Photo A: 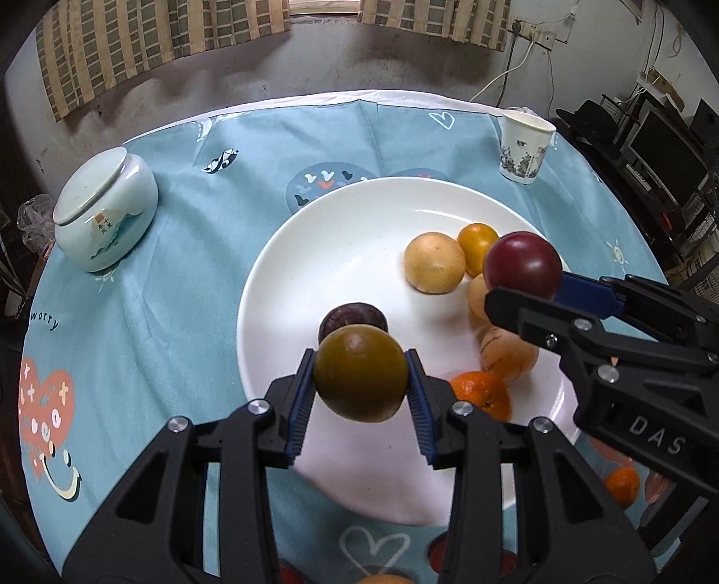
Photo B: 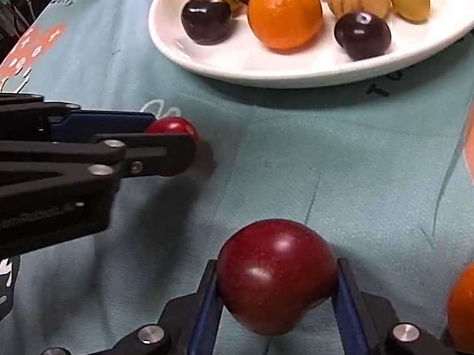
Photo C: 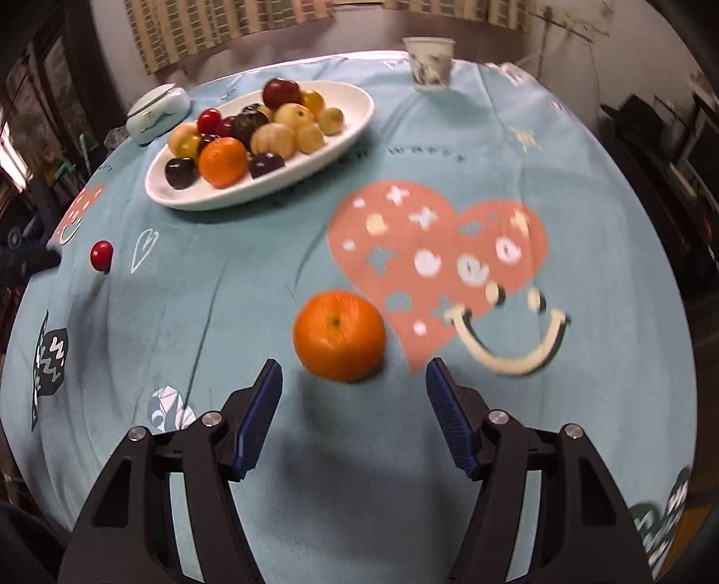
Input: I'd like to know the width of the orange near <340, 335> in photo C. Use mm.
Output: 44 millimetres.
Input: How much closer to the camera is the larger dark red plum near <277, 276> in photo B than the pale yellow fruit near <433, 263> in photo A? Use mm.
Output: 79 millimetres.
